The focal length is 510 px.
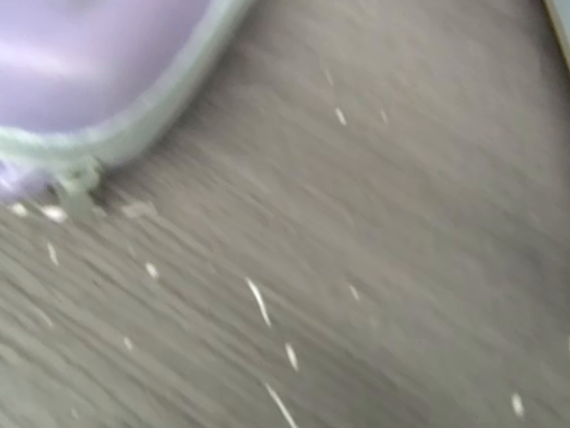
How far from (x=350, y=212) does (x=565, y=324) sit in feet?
0.17

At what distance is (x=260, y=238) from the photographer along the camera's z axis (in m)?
0.12

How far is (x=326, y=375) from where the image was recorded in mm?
113

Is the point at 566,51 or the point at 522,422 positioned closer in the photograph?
the point at 522,422

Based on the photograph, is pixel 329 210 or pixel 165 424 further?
pixel 329 210

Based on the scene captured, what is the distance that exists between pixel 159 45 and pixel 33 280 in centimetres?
5.5

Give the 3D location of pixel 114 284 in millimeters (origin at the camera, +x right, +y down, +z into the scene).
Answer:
(-38, 15, 109)

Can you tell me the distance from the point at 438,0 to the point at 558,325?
0.273 feet

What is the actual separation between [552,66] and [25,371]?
0.487 feet

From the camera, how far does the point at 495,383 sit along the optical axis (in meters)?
0.12

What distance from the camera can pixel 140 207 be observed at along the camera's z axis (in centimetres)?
11.5

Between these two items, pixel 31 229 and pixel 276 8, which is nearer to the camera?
pixel 31 229

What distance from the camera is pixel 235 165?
12.2 cm

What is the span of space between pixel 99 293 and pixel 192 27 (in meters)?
0.06

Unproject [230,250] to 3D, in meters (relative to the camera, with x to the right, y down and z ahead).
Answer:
(-0.013, 0.008, 0.116)

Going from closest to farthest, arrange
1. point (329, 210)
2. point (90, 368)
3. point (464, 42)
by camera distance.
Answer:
1. point (90, 368)
2. point (329, 210)
3. point (464, 42)

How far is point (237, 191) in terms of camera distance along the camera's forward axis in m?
0.12

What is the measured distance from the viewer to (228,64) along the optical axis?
13.0 centimetres

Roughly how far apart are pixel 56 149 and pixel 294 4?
0.08 metres

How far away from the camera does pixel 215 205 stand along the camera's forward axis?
0.12 meters

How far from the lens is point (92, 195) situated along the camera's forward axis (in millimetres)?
113

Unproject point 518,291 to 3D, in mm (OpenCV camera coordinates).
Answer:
(52, 16, 127)

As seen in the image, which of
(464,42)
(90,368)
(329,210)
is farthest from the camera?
(464,42)
